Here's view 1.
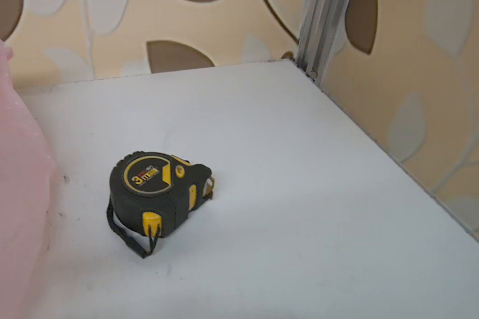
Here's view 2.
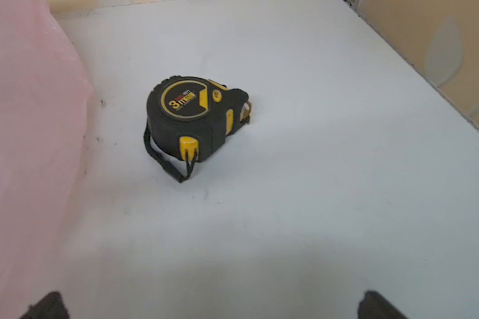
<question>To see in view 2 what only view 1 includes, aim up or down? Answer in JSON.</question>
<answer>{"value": "up"}</answer>
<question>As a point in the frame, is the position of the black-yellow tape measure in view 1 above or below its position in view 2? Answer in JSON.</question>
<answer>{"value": "below"}</answer>
